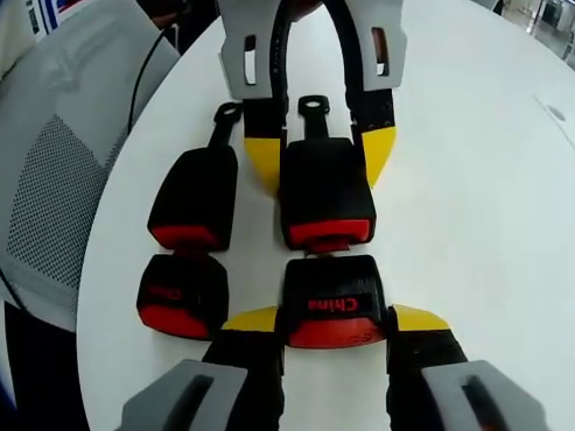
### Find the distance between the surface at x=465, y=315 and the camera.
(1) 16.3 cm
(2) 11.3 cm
2

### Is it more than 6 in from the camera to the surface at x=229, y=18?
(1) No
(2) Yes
1

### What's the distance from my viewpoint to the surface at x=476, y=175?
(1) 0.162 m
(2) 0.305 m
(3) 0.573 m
1

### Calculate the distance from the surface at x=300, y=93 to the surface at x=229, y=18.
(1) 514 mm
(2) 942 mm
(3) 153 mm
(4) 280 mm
3

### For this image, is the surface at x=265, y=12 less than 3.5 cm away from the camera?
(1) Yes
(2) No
2

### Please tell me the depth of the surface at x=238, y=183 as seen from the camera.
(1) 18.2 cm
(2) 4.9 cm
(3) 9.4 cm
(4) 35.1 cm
1

